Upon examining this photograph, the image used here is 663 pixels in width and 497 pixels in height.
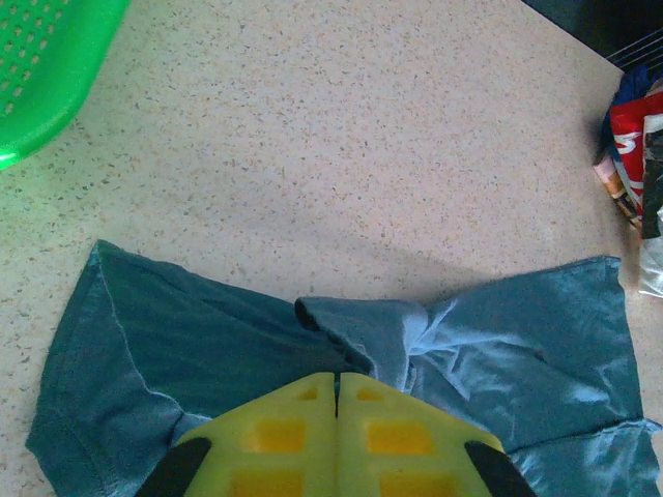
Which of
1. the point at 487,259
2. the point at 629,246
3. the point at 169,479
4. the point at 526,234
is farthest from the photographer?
the point at 629,246

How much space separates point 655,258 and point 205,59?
1.819 ft

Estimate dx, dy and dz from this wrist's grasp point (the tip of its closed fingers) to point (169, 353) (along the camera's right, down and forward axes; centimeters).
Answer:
(-10.5, 3.4, 16.5)

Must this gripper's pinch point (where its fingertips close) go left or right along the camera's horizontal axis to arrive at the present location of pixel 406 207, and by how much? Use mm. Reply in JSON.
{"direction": "right", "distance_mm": 68}

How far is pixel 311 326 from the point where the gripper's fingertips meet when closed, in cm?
20.0

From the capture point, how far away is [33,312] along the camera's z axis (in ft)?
0.76

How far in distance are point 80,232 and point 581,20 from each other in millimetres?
639

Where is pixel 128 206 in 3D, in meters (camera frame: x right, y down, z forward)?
(-0.133, -0.027, 0.263)

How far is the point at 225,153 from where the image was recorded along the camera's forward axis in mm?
299

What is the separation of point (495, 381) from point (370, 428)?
37.7 centimetres

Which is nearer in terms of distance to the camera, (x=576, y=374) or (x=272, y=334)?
(x=272, y=334)

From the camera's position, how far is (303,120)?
0.33m

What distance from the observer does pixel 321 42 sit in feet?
1.16

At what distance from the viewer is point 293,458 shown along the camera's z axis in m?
0.06

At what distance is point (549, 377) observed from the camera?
1.439 ft

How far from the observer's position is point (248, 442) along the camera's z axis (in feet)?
0.22

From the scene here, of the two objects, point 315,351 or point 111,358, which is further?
point 315,351

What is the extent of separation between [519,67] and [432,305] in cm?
32.7

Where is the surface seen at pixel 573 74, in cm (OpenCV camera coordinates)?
(33.2, -23.9, 54.7)

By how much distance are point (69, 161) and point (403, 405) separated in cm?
26.3

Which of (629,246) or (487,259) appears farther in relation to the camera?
(629,246)

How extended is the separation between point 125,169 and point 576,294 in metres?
0.50

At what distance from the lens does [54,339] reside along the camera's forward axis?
0.23 meters

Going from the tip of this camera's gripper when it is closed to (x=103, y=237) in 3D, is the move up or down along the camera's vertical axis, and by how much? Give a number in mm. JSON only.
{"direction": "up", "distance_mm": 41}

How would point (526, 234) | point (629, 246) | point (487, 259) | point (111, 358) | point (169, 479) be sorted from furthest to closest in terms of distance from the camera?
1. point (629, 246)
2. point (526, 234)
3. point (487, 259)
4. point (111, 358)
5. point (169, 479)

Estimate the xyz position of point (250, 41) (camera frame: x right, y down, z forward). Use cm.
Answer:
(-6.5, -16.5, 32.0)

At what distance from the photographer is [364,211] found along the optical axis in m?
0.35
